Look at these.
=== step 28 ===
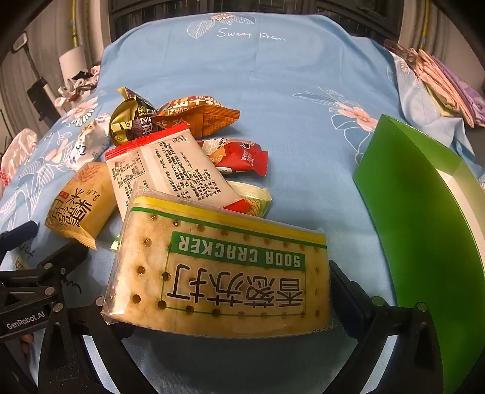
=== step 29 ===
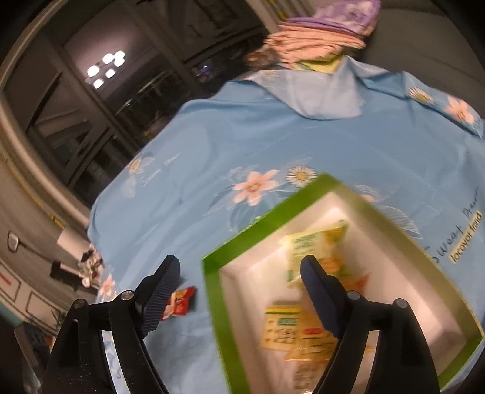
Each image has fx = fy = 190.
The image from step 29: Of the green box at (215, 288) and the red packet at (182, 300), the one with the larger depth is the red packet.
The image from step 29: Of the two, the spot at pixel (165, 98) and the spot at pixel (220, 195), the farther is the spot at pixel (165, 98).
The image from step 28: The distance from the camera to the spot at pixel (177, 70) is 36.8 cm.
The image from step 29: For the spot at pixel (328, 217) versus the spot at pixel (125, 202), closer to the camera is the spot at pixel (328, 217).
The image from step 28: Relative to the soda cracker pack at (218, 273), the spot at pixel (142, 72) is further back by 30.1 cm.
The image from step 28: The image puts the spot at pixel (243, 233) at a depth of 7.6 cm.
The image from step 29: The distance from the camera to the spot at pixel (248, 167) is 47.1 cm.
